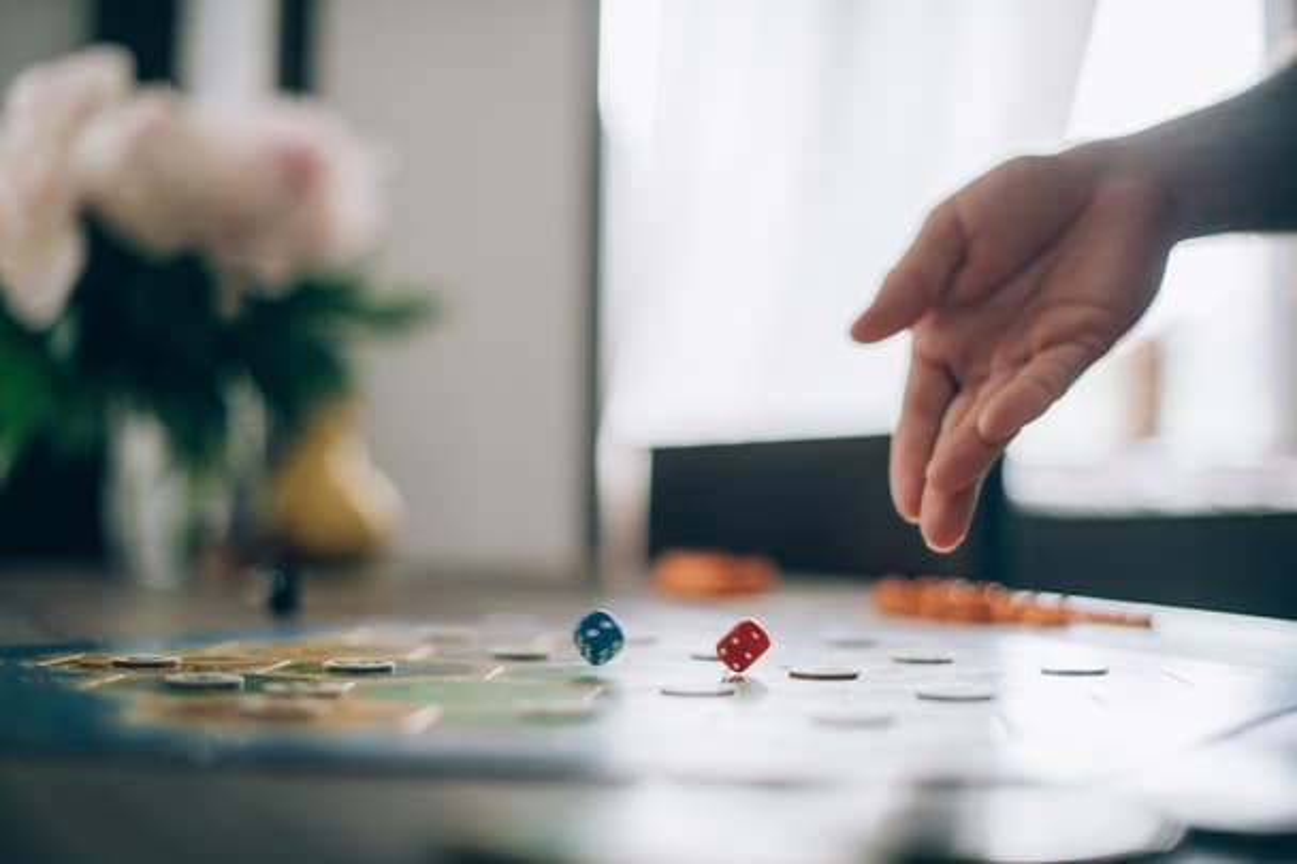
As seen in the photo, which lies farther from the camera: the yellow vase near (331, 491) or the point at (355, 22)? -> the point at (355, 22)
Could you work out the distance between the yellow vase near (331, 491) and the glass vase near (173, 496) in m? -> 0.17 m
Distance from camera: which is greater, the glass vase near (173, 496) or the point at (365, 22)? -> the point at (365, 22)
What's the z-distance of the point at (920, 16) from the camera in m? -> 2.03 m
